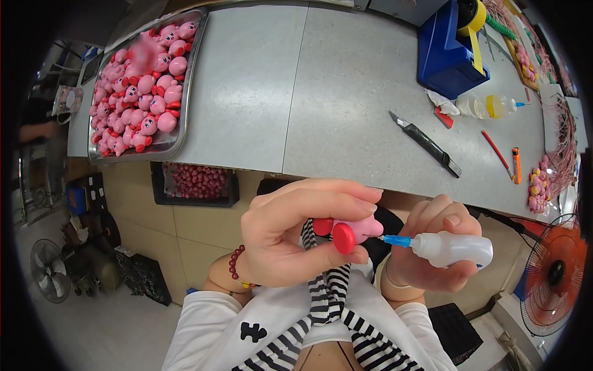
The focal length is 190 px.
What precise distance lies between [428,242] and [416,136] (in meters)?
0.174

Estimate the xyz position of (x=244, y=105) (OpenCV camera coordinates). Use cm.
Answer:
(-7.4, -11.1, 21.2)

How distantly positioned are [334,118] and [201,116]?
0.175 m

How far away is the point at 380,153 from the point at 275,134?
5.29 inches

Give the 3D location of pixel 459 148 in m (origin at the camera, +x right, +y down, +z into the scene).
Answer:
(0.245, -0.073, 0.217)

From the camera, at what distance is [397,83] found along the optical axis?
0.201m

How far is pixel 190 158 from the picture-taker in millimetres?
228

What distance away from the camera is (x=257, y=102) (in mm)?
212

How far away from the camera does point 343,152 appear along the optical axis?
8.90 inches

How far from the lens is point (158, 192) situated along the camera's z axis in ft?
3.134

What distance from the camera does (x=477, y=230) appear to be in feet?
0.281

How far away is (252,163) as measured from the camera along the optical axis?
0.229m

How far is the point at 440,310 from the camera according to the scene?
112.1cm

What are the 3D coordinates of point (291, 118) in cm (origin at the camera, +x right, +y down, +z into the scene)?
(-1.4, -9.2, 21.7)

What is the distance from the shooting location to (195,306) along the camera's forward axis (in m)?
0.199
